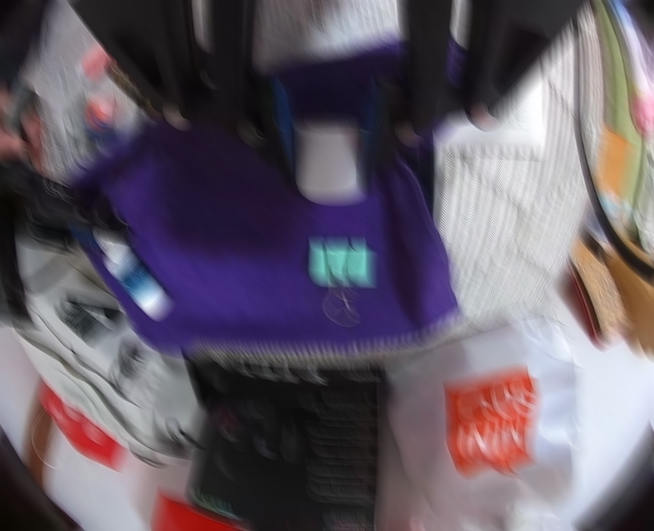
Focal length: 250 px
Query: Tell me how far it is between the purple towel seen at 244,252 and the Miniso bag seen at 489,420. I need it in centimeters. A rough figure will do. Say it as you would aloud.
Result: Twenty-five centimetres
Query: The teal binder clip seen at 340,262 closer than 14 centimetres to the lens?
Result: No
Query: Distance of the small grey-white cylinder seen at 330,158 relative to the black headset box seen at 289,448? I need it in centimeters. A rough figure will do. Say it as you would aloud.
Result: Twenty-eight centimetres
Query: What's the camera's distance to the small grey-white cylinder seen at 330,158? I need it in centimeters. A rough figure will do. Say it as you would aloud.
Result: Ten centimetres
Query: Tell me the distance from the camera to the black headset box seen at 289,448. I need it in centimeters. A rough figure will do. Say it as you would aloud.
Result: Twenty-one centimetres
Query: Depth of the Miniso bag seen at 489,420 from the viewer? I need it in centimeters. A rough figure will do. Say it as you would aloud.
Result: Thirteen centimetres
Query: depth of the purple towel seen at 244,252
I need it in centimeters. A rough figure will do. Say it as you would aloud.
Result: Twenty centimetres
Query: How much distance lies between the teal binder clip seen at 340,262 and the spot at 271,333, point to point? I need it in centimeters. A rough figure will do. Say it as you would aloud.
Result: Ten centimetres
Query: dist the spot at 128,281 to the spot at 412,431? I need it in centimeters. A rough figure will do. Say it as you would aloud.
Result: Thirty-one centimetres
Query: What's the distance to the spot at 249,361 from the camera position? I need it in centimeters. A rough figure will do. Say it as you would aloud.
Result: Thirty-one centimetres
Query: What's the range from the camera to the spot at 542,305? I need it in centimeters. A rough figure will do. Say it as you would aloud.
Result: Twenty-two centimetres
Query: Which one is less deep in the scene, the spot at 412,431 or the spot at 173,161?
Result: The spot at 173,161
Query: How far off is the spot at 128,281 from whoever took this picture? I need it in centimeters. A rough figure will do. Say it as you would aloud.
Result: Nineteen centimetres
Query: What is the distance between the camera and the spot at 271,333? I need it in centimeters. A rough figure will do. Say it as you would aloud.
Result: Twenty-two centimetres
